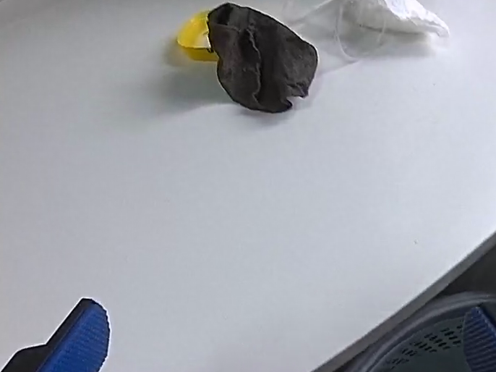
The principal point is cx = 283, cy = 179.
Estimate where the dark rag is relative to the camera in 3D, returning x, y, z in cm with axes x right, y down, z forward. (-2.0, -9.9, 35.2)
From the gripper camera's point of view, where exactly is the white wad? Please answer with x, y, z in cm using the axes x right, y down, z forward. (10.6, -16.1, 40.1)
